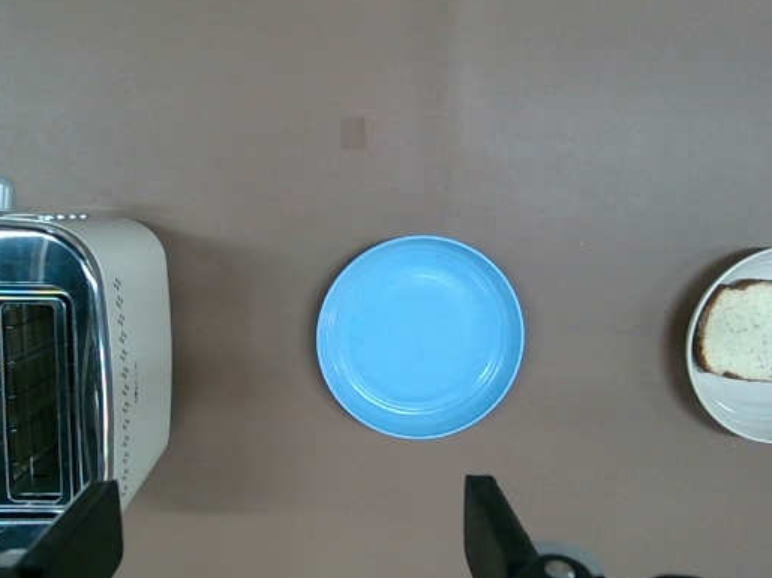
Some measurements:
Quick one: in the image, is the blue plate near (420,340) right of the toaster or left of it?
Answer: Right.
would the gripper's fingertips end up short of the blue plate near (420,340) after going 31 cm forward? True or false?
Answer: True.
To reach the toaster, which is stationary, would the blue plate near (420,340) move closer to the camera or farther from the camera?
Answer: Closer.
